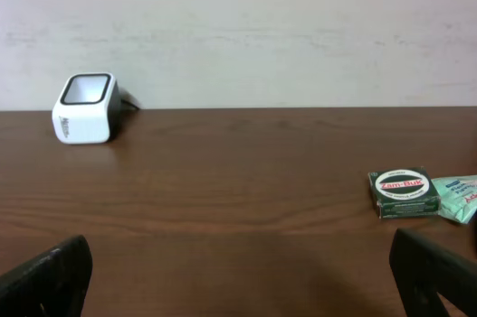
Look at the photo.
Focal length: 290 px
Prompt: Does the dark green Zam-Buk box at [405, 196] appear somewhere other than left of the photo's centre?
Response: yes

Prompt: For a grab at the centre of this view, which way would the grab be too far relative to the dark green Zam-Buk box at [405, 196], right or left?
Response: left

